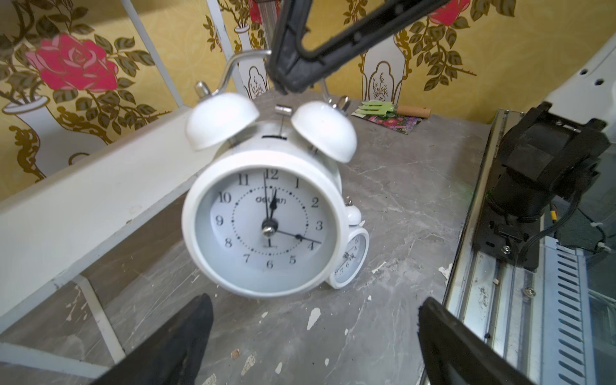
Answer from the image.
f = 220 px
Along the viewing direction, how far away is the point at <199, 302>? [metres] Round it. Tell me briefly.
From the lens, the point at <199, 302> is about 0.09 metres away.
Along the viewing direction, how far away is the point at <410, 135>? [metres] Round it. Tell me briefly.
From the lens, the point at <410, 135> is about 0.51 metres away.
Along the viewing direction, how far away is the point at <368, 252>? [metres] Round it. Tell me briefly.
From the lens, the point at <368, 252> is about 0.33 metres away.
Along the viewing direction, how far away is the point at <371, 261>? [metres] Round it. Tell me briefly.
From the lens, the point at <371, 261> is about 0.32 metres away.
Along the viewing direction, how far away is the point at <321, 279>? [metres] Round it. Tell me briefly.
From the lens, the point at <321, 279> is about 0.11 metres away.
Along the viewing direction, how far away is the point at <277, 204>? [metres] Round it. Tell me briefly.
From the lens, the point at <277, 204> is about 0.11 metres away.
